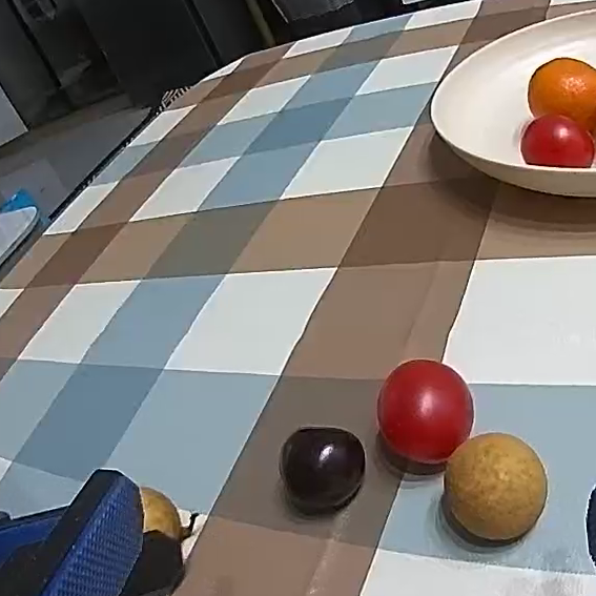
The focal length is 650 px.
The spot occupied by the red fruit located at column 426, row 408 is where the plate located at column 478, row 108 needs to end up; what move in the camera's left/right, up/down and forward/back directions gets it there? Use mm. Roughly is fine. 44 mm to the left, 138 mm down, 154 mm back
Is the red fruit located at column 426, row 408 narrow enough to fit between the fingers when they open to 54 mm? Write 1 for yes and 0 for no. 1
